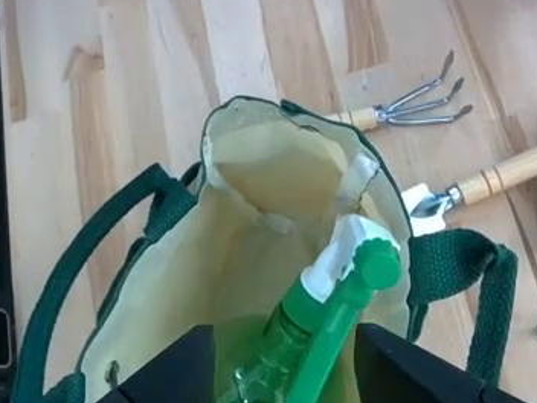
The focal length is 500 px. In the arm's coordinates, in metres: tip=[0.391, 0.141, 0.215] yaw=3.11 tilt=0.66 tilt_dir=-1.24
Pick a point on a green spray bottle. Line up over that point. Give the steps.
Green spray bottle: pixel (319, 338)
Spot straight below the gripper: (332, 366)
Gap right in the picture: about -0.004 m
Gap up in the picture: about 0.011 m
Picture right, in the arm's axes = (cos(yaw), sin(yaw)) = (cos(3.11), sin(3.11)) = (-1.000, 0.032)
Picture up, in the arm's axes = (-sin(yaw), cos(yaw)) = (-0.032, -1.000)
Move = gap right * picture right + gap up * picture up = -0.004 * (-1.000, 0.032) + 0.011 * (-0.032, -1.000) = (0.004, -0.011) m
New position = tip + move = (0.391, 0.141) + (0.004, -0.011) = (0.395, 0.130) m
Length of the move = sqrt(0.004^2 + (-0.011)^2) = 0.012 m
Lined up already (within 0.02 m)? 0.012 < 0.02, so yes
